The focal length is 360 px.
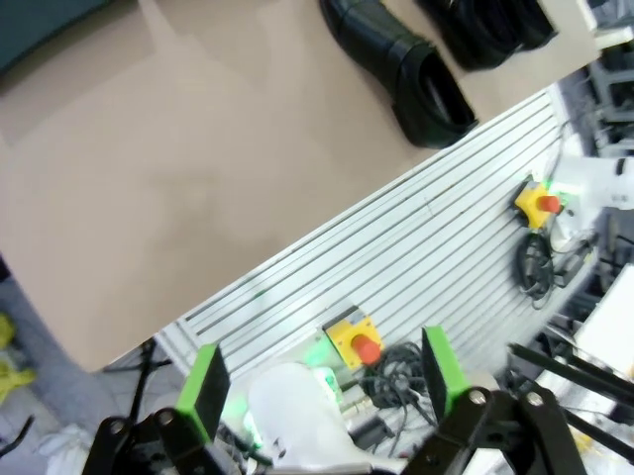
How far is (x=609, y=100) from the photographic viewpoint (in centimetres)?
177.2

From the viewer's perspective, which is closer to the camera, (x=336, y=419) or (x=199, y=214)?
(x=199, y=214)

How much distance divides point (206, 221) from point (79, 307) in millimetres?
194

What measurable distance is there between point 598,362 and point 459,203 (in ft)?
2.388

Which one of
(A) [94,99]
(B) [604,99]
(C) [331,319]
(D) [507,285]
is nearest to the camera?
(A) [94,99]

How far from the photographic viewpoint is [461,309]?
2.373ft

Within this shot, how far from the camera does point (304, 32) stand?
39.3 cm

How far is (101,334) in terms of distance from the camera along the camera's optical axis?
0.377 meters

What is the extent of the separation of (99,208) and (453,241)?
2.011 feet

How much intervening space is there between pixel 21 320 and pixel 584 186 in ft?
6.247

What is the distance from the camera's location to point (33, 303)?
339 mm

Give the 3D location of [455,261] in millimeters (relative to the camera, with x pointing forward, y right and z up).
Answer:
(696, 274, -36)

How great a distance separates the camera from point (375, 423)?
0.668 m

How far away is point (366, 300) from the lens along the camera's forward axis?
2.110 ft

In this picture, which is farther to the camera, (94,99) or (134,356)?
(134,356)

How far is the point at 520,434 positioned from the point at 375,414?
65.9 centimetres

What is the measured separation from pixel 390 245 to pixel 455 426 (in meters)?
0.567

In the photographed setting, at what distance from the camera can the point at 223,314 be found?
56.5cm

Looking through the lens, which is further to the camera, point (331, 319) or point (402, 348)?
point (402, 348)

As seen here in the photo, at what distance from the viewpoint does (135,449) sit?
95 millimetres

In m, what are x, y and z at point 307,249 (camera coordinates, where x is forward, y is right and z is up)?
(0.592, -0.021, -0.009)

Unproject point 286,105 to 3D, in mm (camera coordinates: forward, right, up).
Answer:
(404, -40, 165)

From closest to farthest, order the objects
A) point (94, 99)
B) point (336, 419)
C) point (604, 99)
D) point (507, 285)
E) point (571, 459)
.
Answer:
point (571, 459)
point (94, 99)
point (336, 419)
point (507, 285)
point (604, 99)
